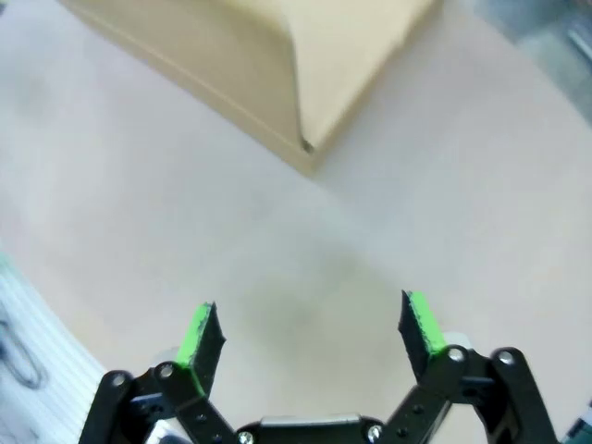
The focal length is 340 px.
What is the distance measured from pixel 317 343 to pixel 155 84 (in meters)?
0.319

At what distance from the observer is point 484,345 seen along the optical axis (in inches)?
11.99

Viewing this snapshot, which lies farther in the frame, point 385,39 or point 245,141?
point 245,141

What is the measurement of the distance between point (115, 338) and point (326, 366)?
0.240 m

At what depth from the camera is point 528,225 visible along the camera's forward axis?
29.9cm

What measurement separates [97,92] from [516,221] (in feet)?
1.602

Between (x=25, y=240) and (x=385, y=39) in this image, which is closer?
(x=385, y=39)

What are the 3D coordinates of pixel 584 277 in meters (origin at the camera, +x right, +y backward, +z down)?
(0.338, -0.293, 0.055)

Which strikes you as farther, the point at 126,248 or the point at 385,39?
the point at 126,248

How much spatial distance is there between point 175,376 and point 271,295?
0.741ft

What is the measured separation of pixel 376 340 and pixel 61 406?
624 millimetres

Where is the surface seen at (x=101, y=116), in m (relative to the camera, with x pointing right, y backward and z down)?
(-0.224, -0.328, -0.131)

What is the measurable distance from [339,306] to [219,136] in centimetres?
20.3

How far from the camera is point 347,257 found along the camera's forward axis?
0.315 m

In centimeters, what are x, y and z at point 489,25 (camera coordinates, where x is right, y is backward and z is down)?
(22.4, -29.6, -23.8)

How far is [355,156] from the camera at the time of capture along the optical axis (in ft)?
1.021

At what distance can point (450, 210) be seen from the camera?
12.06 inches

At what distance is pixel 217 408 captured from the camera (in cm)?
32.7

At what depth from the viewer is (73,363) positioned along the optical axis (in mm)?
482

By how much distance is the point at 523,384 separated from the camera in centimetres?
7.7

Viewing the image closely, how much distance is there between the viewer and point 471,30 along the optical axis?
29.7 centimetres
